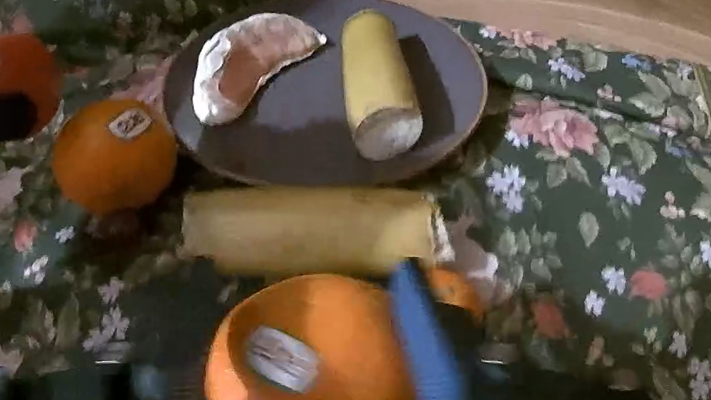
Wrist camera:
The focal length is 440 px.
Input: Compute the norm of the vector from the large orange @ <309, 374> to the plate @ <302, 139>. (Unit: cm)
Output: That's roughly 15.0 centimeters.
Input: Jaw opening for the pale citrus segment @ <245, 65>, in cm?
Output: The pale citrus segment @ <245, 65>: about 4.5 centimeters.
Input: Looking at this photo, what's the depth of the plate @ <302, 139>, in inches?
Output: Depth: 9.2 inches.
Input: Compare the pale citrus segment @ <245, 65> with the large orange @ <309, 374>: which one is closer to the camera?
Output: That's the large orange.
